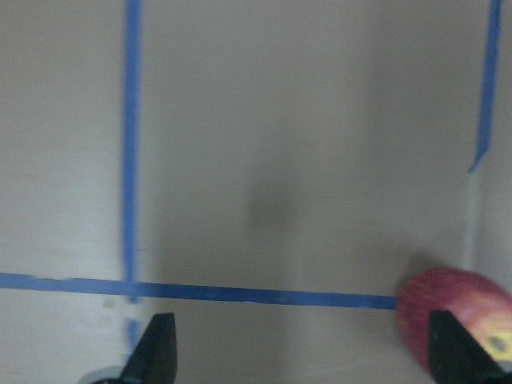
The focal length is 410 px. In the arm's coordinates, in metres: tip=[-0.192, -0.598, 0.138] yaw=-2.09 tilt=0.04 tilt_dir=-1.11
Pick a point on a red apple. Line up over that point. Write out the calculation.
Red apple: at (479, 296)
Going straight down, the gripper lands at: (279, 237)
Error right in the image ≈ 0.145 m
Error up in the image ≈ -0.044 m
Image right, in the arm's axes = (cos(yaw), sin(yaw)) = (cos(-2.09), sin(-2.09)) = (-0.496, -0.868)
Image up, in the arm's axes = (-sin(yaw), cos(yaw)) = (0.868, -0.496)
Move = error right * image right + error up * image up = 0.145 * (-0.496, -0.868) + (-0.044) * (0.868, -0.496) = (-0.110, -0.104) m
Goal = tip + move = (-0.192, -0.598) + (-0.110, -0.104) = (-0.302, -0.702) m
Distance to move = sqrt((-0.110)^2 + (-0.104)^2) = 0.151 m
Already lined up (within 0.02 m)? 0.151 >= 0.02, so no
